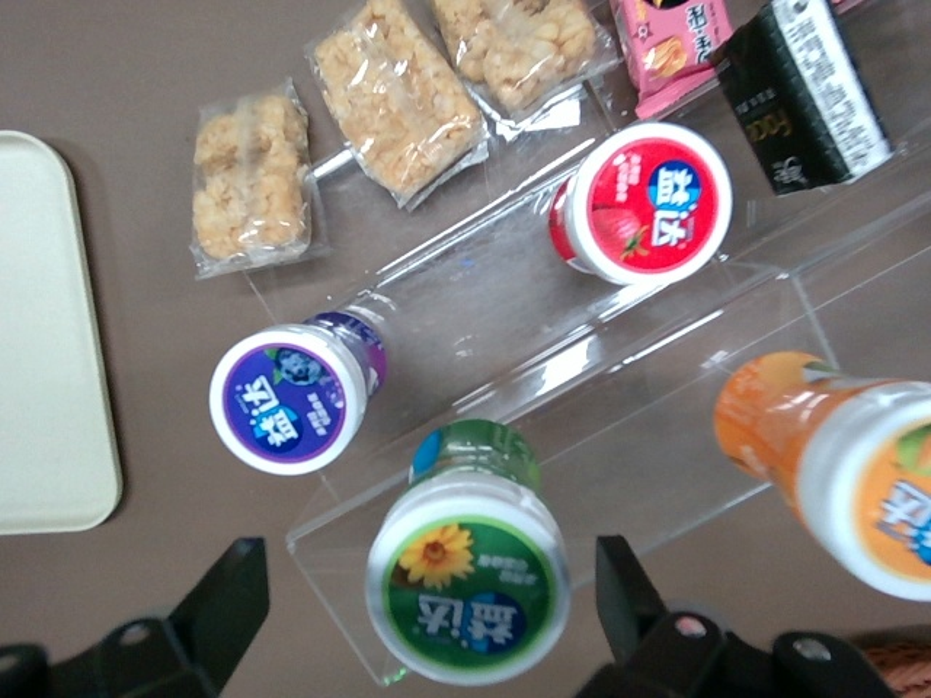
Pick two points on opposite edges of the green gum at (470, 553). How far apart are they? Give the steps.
Physical size ≈ 5.3 cm
Edge pixels: (367, 567), (562, 541)
Size in pixels = √((562 - 367)² + (567 - 541)²) = 197 px
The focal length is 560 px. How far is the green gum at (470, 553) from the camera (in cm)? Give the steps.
Distance from the camera = focal length · physical size / size in pixels = 560 · 5.3 / 197 = 15.1 cm
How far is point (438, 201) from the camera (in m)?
0.356
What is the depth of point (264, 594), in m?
0.138
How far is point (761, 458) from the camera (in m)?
0.183
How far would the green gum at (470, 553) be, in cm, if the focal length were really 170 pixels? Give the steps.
Distance from the camera = focal length · physical size / size in pixels = 170 · 5.3 / 197 = 4.6 cm
